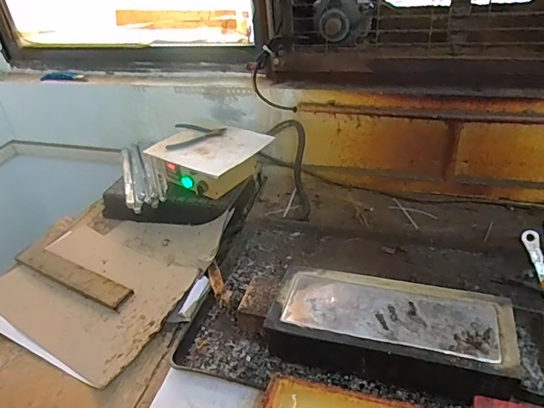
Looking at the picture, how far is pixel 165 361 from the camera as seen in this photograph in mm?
741

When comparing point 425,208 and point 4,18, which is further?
point 4,18

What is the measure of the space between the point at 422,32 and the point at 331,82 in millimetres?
228

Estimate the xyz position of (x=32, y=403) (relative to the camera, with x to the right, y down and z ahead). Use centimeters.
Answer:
(-38.0, 31.8, 70.1)

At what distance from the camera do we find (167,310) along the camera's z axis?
0.813 m

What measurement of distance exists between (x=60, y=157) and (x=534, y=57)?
4.757ft

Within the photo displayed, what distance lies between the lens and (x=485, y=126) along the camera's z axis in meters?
0.958

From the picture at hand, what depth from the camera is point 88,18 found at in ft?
4.354

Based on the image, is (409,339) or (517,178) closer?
(409,339)

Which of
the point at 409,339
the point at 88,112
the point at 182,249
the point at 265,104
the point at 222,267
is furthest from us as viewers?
the point at 88,112

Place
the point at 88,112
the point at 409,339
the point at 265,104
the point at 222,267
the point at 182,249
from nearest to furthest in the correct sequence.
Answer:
the point at 409,339 → the point at 222,267 → the point at 182,249 → the point at 265,104 → the point at 88,112

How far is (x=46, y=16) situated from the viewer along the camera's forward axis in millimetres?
1352

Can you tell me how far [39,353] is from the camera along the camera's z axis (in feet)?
2.568

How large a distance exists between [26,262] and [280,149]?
0.647m

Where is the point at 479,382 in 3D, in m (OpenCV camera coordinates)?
(0.276, 0.237, 0.587)

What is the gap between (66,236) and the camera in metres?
1.034

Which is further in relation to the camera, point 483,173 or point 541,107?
point 483,173

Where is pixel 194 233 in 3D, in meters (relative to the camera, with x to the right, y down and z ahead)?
(-0.177, 0.066, 1.001)

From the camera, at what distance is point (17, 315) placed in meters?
0.861

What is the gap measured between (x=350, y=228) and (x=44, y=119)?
1.059 meters

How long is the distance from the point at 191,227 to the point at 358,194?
0.406 m

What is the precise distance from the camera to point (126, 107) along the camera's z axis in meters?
1.296

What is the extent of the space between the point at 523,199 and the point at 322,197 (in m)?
0.454
